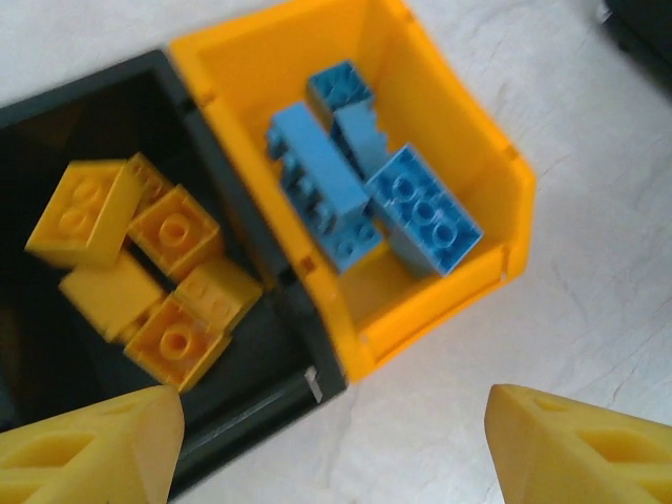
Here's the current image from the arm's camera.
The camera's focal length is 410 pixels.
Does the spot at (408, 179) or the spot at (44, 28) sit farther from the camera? the spot at (44, 28)
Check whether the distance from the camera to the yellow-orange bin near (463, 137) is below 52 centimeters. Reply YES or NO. YES
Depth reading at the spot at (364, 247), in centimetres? about 23.4 centimeters
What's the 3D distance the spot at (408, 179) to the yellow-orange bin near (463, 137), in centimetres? about 3.7 centimeters
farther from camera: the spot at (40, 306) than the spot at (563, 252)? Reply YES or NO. NO
